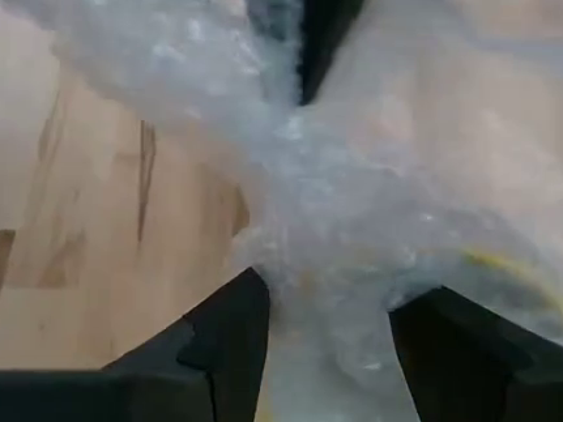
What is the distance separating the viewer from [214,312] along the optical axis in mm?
77

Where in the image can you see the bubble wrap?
[324,281]

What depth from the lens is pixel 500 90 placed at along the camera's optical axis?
0.25 meters

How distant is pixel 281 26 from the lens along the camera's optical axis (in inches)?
4.41

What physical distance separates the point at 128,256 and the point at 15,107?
0.12m

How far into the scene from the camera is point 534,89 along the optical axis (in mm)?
255

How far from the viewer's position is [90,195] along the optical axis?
0.758 ft

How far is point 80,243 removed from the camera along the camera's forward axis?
0.22 meters

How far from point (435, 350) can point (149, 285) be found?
0.17 metres

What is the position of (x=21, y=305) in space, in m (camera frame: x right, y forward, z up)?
(-0.129, 0.211, -0.047)

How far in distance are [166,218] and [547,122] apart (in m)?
0.23

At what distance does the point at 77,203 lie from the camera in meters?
0.23

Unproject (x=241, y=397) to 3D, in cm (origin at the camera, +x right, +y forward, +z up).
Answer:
(-0.7, 7.3, -3.2)

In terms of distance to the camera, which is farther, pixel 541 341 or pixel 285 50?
pixel 285 50

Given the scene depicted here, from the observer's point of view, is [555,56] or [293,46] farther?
[555,56]

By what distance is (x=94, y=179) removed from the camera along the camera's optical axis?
0.23 m

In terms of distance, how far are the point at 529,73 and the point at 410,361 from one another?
24.4 cm

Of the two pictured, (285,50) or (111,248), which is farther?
(111,248)
